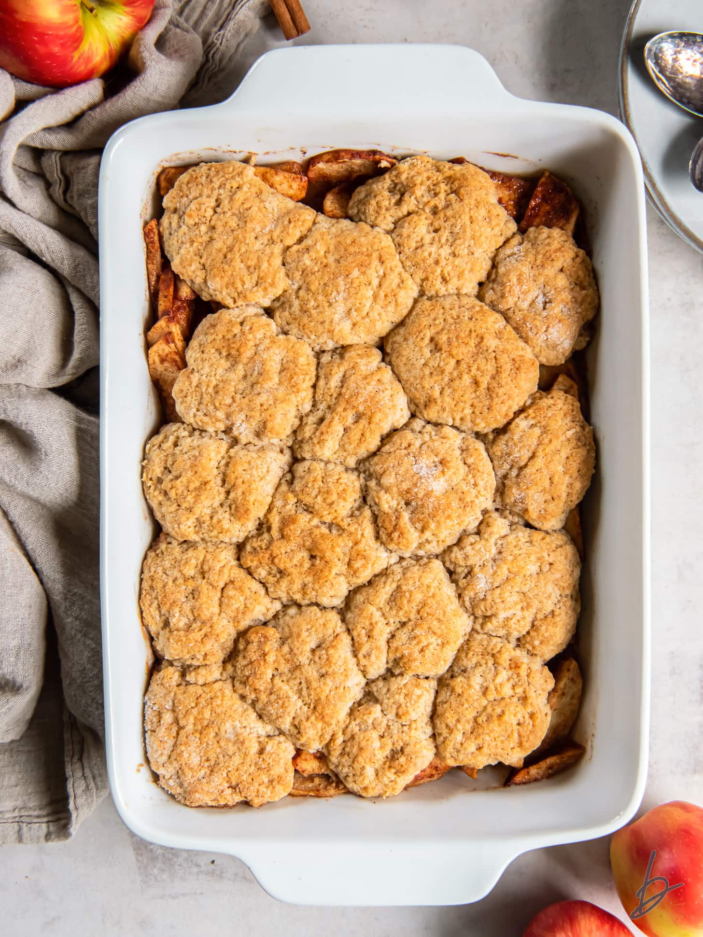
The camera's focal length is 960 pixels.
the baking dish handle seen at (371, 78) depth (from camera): 16.1 in.
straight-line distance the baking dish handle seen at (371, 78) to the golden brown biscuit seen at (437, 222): 2.6 in.
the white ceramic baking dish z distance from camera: 16.5 in.
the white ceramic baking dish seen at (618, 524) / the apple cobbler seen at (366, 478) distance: 4.4 in.
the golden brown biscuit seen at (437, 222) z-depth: 16.8 in.
